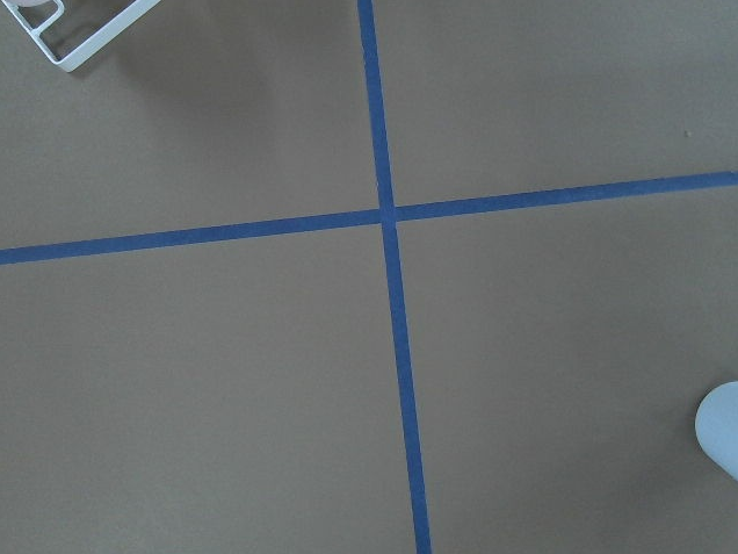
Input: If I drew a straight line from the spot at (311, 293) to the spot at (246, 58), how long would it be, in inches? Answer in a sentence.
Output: Taking depth into account, the spot at (311, 293) and the spot at (246, 58) are 6.4 in apart.
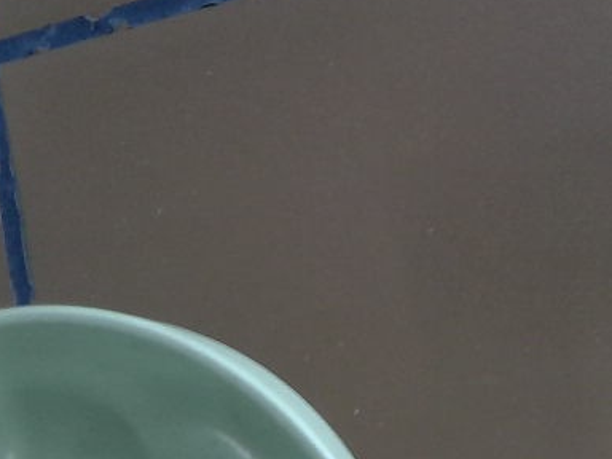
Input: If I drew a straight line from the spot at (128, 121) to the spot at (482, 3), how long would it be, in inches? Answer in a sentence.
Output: Taking depth into account, the spot at (128, 121) and the spot at (482, 3) are 5.5 in apart.
